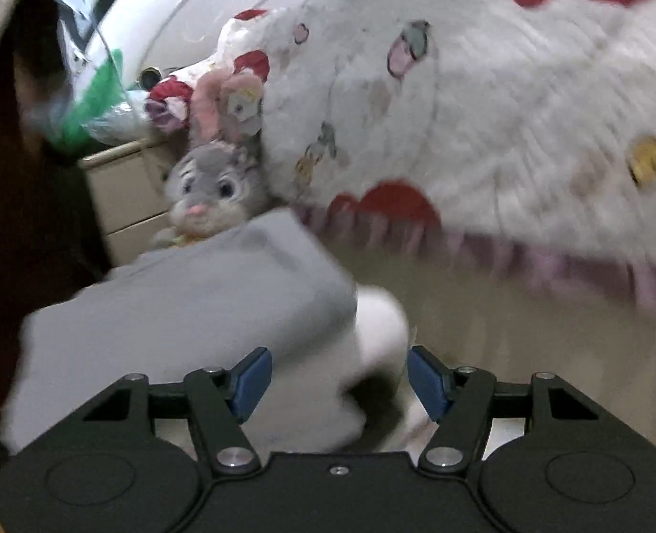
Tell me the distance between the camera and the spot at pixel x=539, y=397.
The depth is 3 in.
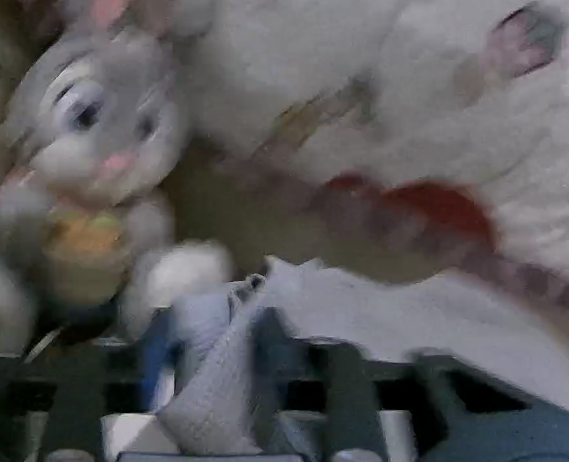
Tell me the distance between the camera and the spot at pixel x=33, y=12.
The depth is 17 in.
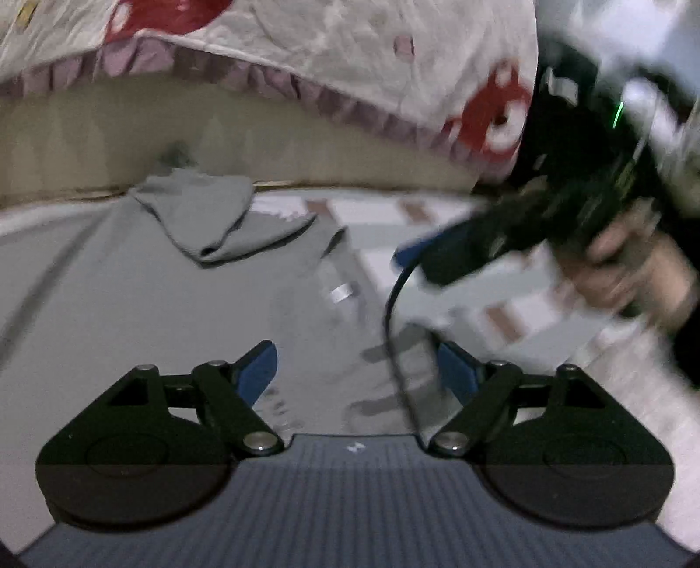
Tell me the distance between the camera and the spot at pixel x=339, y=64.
The depth is 15 in.
